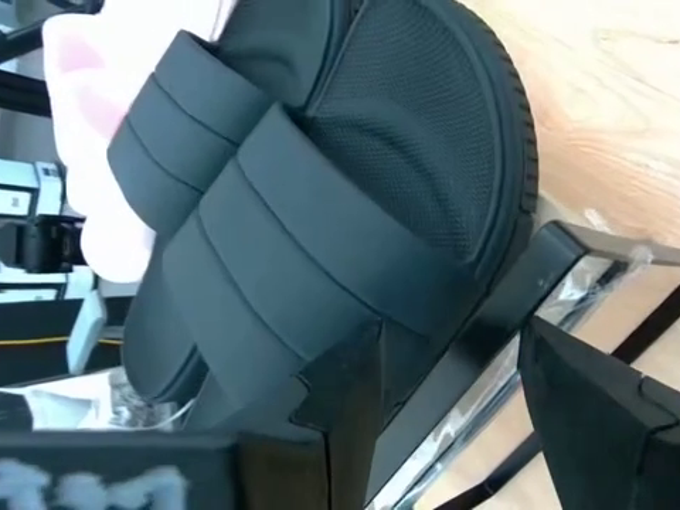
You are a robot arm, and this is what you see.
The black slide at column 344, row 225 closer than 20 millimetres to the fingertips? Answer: No.
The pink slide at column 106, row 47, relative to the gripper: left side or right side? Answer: Left.
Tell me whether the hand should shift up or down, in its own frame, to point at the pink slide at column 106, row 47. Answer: Up.
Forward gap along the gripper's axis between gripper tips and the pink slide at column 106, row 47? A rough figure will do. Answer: About 26 centimetres.
